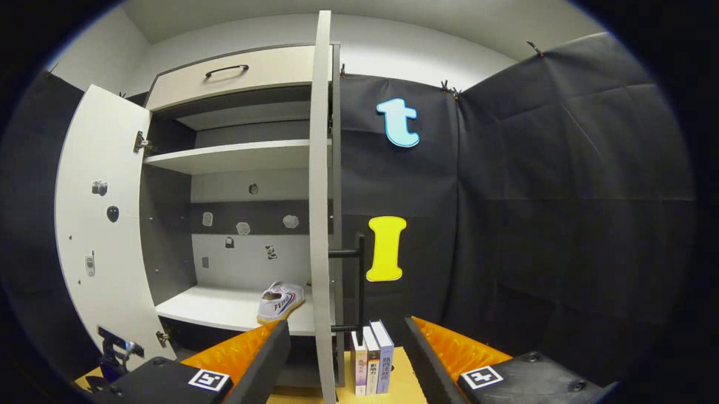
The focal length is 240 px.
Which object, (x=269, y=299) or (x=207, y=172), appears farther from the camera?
(x=207, y=172)

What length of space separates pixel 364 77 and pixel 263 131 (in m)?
0.651

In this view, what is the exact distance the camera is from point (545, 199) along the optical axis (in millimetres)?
642

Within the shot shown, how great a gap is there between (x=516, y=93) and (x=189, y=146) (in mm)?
1295

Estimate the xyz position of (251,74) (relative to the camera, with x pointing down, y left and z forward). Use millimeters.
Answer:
(-349, 247, 441)

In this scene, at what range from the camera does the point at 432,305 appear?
3.394 ft

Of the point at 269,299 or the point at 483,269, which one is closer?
the point at 269,299

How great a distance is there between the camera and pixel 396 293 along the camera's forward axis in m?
0.999

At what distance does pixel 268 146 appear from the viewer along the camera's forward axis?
463mm

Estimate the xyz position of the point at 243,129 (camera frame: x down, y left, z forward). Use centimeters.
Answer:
(-29.6, 39.7, 72.0)

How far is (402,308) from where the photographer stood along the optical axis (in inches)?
39.48

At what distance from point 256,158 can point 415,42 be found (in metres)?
1.388

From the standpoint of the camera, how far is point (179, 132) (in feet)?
1.871

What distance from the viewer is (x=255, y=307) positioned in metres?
0.537

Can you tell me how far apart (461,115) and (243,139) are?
3.498 ft

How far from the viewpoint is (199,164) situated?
54.6cm

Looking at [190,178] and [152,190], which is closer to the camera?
[152,190]

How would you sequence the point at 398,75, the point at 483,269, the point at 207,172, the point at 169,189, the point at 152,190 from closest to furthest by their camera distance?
the point at 152,190, the point at 169,189, the point at 207,172, the point at 483,269, the point at 398,75

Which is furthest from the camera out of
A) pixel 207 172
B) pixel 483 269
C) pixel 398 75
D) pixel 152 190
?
pixel 398 75

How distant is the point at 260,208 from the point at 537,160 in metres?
1.004

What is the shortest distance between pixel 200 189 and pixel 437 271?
1.091 metres

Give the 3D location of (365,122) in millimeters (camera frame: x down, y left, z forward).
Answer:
(-405, -29, 1008)

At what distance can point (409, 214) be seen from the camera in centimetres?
102.8
